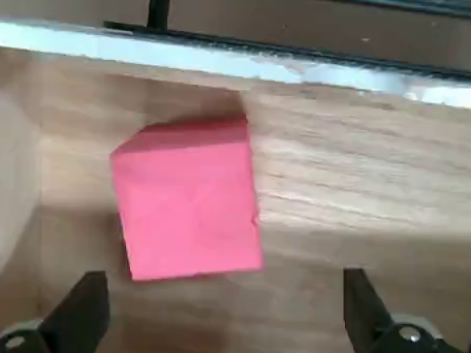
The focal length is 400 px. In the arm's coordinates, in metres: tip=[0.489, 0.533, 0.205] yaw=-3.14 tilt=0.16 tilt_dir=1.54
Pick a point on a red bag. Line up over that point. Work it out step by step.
Red bag: pixel (191, 198)
Where the gripper would land: (231, 252)
Offset right in the picture ≈ -0.016 m
Offset up in the picture ≈ 0.024 m
Picture right, in the arm's axes = (cos(yaw), sin(yaw)) = (cos(-3.14), sin(-3.14)) = (-1.000, -0.002)
Picture up, in the arm's axes = (-sin(yaw), cos(yaw)) = (0.002, -1.000)
Move = offset right × picture right + offset up × picture up = -0.016 × (-1.000, -0.002) + 0.024 × (0.002, -1.000) = (0.016, -0.024) m
Goal = tip + move = (0.489, 0.533) + (0.016, -0.024) = (0.505, 0.509) m
Distance to move = √(0.016² + (-0.024)²) = 0.029 m
Lined up already (within 0.02 m)? 0.029 ≥ 0.02, so no
